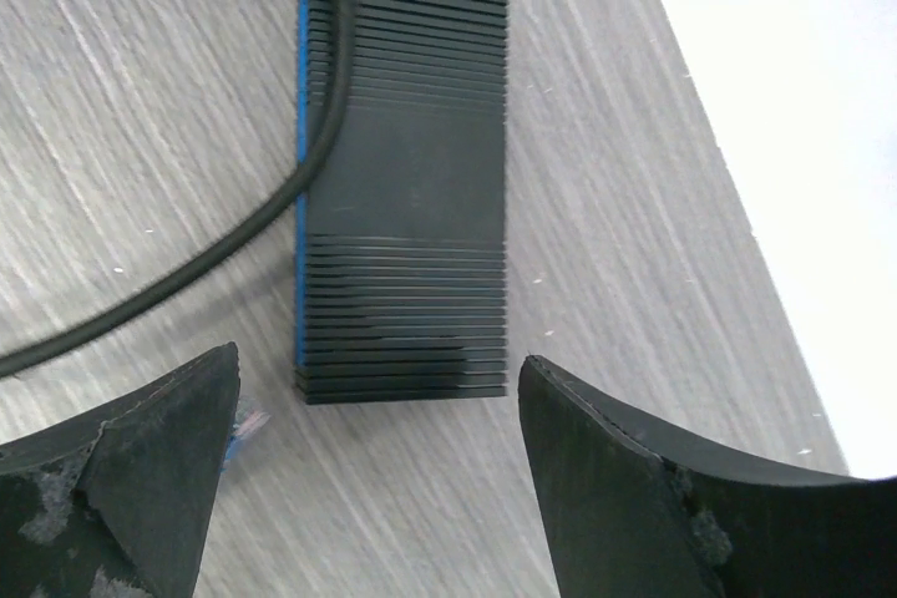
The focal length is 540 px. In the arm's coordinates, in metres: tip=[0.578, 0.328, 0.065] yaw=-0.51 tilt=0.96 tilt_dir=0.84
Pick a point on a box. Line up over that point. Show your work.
Box: pixel (412, 187)
Going straight down, the gripper lands at: (359, 358)
Error right in the image ≈ 0.015 m
Error up in the image ≈ 0.052 m
Image right, in the arm's axes = (cos(yaw), sin(yaw)) = (cos(-0.51), sin(-0.51)) = (0.873, -0.488)
Image up, in the arm's axes = (-sin(yaw), cos(yaw)) = (0.488, 0.873)
Move = error right × image right + error up × image up = 0.015 × (0.873, -0.488) + 0.052 × (0.488, 0.873) = (0.038, 0.038) m
Target = tip + move = (0.578, 0.328) + (0.038, 0.038) = (0.616, 0.366) m
Length of the move = √(0.038² + 0.038²) = 0.054 m
Lined up before moving (within 0.02 m)? 0.054 ≥ 0.02, so no
